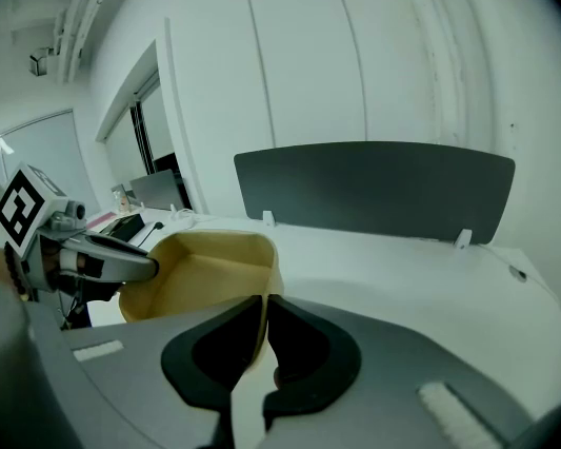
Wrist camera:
- pixel of the container: [211, 267]
- dark grey screen panel (x, y): [374, 188]
